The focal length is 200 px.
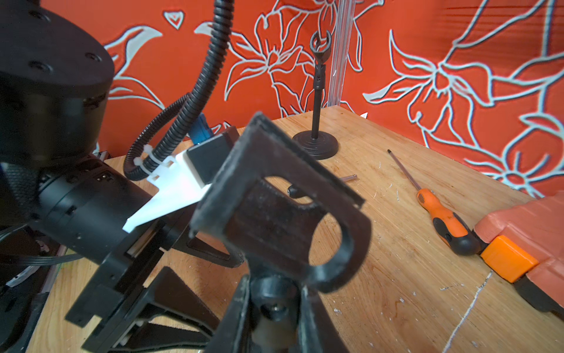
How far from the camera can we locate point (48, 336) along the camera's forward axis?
208 millimetres

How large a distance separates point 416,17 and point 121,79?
0.70 m

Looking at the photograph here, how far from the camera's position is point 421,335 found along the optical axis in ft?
0.65

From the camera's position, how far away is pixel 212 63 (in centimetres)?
9.6

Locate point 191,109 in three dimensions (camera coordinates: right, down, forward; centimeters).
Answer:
(-4.5, -3.1, 10.5)

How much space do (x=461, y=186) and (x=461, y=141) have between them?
13.4 cm

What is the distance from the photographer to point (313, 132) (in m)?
0.47

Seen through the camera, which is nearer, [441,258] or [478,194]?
[441,258]

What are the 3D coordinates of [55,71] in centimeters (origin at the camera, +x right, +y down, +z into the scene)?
(-10.2, -4.3, 9.1)

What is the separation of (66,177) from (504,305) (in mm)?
419

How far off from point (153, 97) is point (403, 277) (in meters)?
0.62

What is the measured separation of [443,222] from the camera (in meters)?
0.27

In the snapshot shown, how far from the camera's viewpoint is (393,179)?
0.39 meters

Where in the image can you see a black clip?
[284, 219]

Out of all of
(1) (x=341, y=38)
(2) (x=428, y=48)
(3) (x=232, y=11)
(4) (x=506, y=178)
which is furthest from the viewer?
(1) (x=341, y=38)

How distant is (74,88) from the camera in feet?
0.31

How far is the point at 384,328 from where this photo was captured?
20.4cm

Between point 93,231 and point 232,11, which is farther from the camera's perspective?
point 93,231
